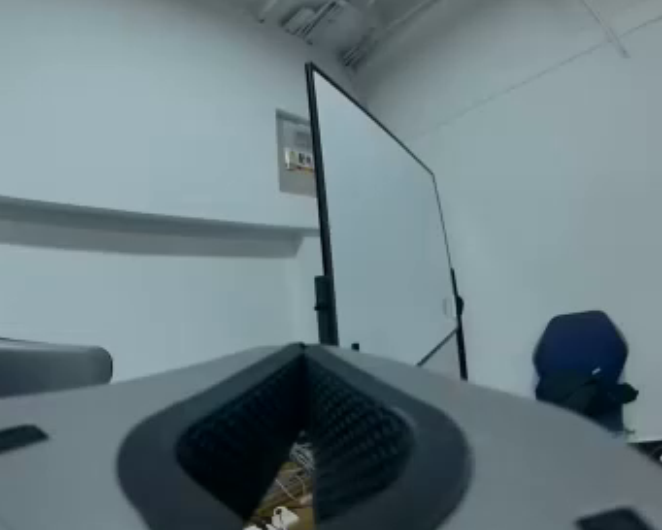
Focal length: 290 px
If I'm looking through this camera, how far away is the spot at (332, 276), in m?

0.61 metres

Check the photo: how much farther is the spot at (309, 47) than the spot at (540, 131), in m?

0.56 metres

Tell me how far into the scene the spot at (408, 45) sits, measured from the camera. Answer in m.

1.96 metres

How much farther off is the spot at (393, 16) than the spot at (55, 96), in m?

1.20 metres

